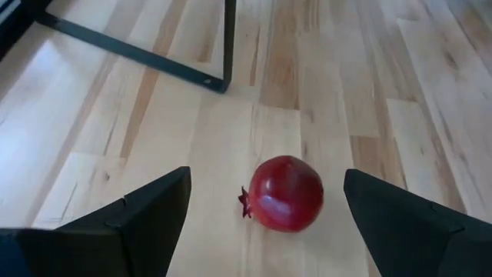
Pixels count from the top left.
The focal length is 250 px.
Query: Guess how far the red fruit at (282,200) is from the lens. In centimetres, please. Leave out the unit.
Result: 14.4
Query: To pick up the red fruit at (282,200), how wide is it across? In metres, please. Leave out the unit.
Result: 0.045
